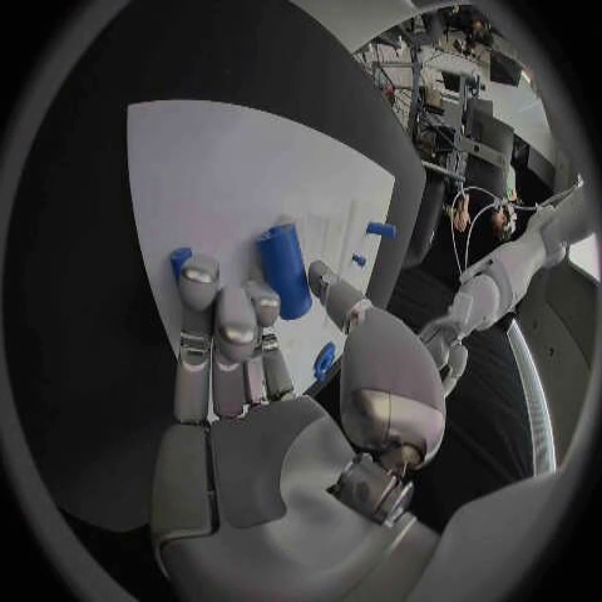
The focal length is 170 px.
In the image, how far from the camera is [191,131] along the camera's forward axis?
0.065m

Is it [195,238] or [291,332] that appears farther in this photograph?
[291,332]

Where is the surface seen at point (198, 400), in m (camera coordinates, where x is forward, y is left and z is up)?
(0.073, 0.050, -0.042)

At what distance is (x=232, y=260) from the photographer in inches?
4.78

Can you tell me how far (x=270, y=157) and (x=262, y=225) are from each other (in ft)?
0.138

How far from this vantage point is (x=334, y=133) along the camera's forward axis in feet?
0.442

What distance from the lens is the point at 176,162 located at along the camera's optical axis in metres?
0.068

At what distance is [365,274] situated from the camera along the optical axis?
32.4 centimetres

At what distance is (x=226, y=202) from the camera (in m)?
0.099

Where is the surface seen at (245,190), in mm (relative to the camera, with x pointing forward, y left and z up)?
(104, 35, 61)

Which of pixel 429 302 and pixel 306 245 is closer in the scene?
pixel 306 245

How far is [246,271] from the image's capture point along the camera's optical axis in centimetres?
13.4

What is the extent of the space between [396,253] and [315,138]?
477 mm

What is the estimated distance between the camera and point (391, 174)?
0.251 metres

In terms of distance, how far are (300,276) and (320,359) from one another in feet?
0.692

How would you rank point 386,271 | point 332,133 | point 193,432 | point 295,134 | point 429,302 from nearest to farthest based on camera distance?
point 193,432
point 295,134
point 332,133
point 386,271
point 429,302

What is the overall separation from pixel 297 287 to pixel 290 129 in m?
0.100

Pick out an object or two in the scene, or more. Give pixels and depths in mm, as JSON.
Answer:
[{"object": "cylinder", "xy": [285, 269], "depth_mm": 123}]
